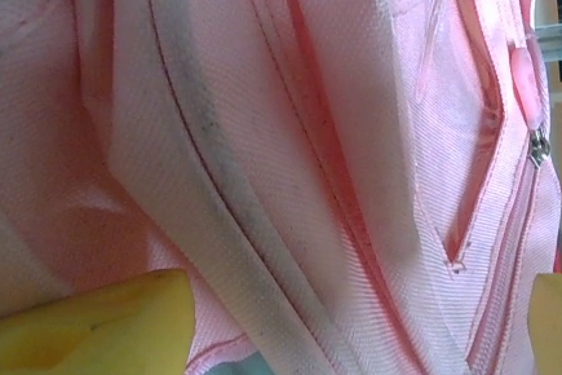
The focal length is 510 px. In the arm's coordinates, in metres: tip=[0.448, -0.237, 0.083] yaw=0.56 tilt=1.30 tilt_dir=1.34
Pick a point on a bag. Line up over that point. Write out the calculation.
Bag: pixel (339, 192)
Going straight down, the gripper lands at: (318, 296)
Gap right in the picture ≈ 0.003 m
Gap up in the picture ≈ 0.020 m
Picture right, in the arm's axes = (cos(yaw), sin(yaw)) = (cos(0.56), sin(0.56)) = (0.847, 0.531)
Picture up, in the arm's axes = (-sin(yaw), cos(yaw)) = (-0.531, 0.847)
Move = gap right × picture right + gap up × picture up = 0.003 × (0.847, 0.531) + 0.020 × (-0.531, 0.847) = (-0.008, 0.019) m
New position = tip + move = (0.448, -0.237) + (-0.008, 0.019) = (0.440, -0.218) m
Length of the move = √((-0.008)² + 0.019²) = 0.021 m
Lined up before moving (within 0.02 m)? 0.021 ≥ 0.02, so no
